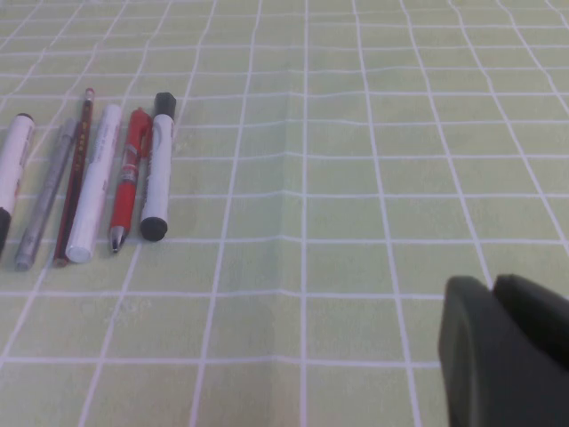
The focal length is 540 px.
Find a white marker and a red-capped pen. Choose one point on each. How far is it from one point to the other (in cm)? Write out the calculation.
White marker: pixel (80, 249), depth ≈ 29.6 cm
Red-capped pen: pixel (139, 132), depth ≈ 37.7 cm
Difference in the image plane ≈ 7.8 cm
Depth difference = 37.7 - 29.6 = 8.1 cm
Straight-line distance = √(difference in the image plane² + depth difference²) = √(7.8² + 8.1²) = 11.2 cm
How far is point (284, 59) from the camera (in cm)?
46.8
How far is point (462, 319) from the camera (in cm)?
10.2
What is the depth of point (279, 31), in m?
0.508
